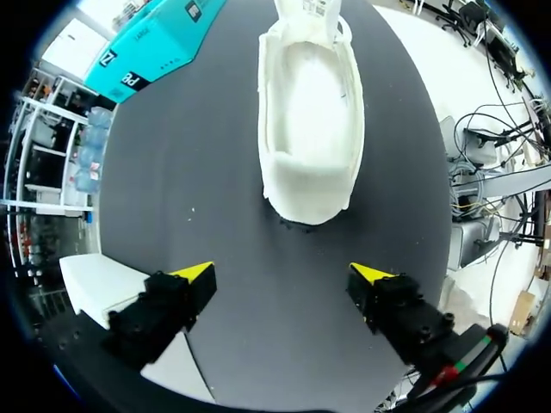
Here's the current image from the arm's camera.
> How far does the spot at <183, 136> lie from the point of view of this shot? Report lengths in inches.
9.2
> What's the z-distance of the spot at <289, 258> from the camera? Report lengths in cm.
19.6
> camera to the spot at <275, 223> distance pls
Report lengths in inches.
7.9
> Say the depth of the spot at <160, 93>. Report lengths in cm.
25.9
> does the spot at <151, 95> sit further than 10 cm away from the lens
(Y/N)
Y
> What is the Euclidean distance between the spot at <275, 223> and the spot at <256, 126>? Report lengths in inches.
4.8
